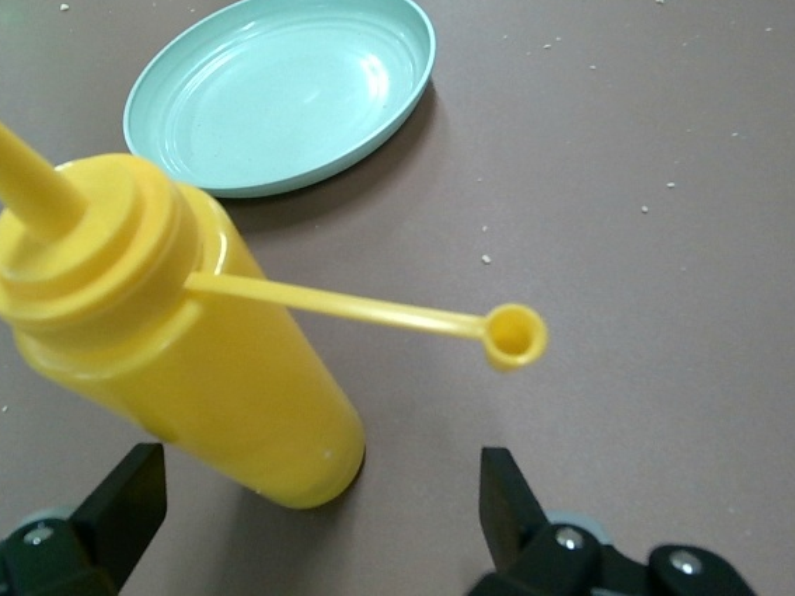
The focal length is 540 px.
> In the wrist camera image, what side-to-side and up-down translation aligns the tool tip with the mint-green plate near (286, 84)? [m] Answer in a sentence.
That's 0.038 meters to the left and 0.153 meters up.
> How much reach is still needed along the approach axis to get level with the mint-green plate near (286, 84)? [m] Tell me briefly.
About 0.212 meters.
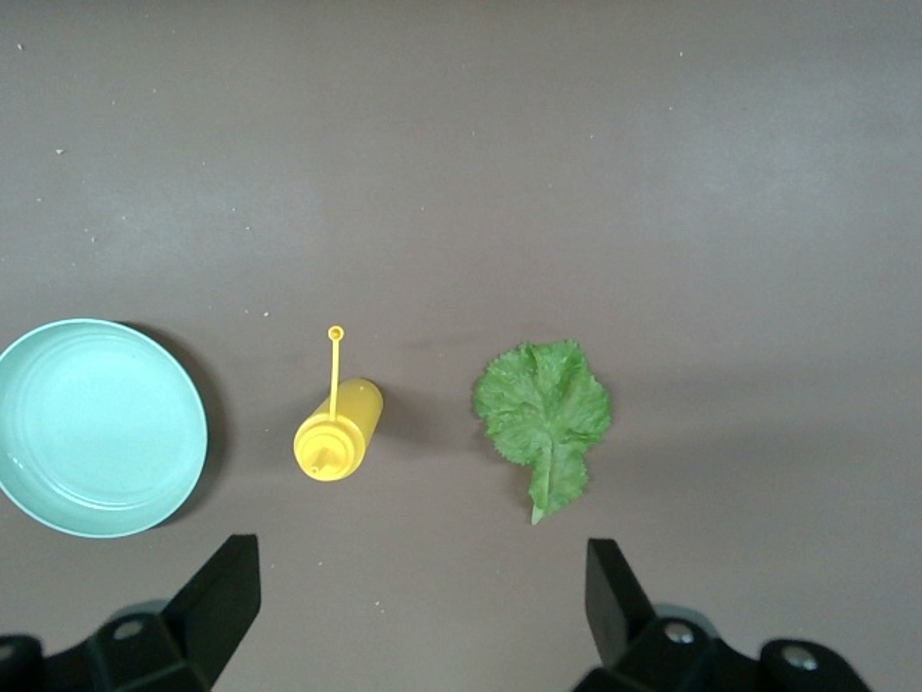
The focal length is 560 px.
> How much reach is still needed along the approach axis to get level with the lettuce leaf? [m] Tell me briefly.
About 0.333 meters.
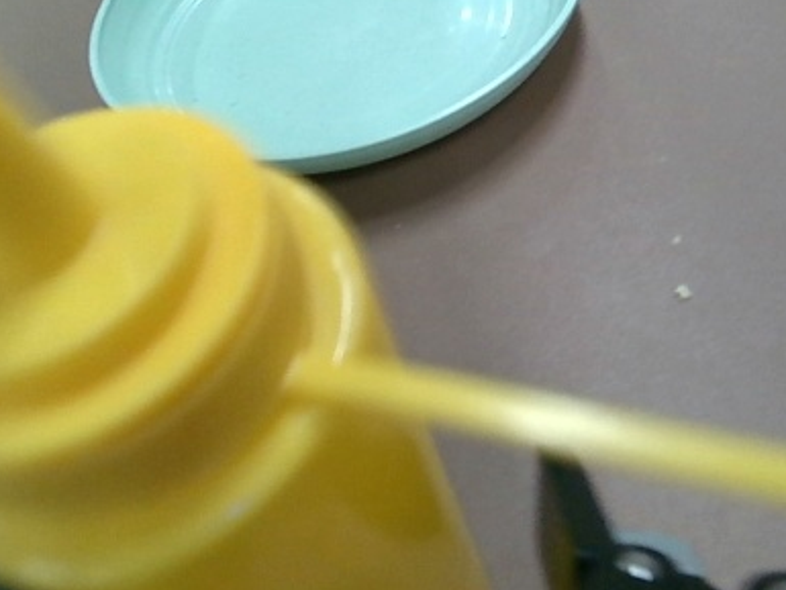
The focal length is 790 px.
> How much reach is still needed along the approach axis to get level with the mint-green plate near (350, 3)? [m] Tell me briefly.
About 0.185 meters.
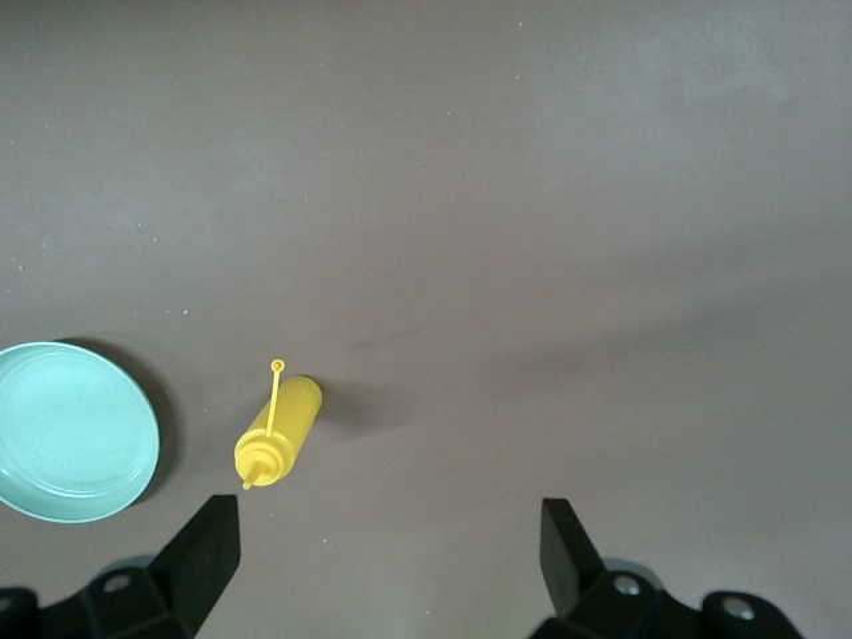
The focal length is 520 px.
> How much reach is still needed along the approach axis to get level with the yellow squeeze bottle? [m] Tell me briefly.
About 0.224 meters.
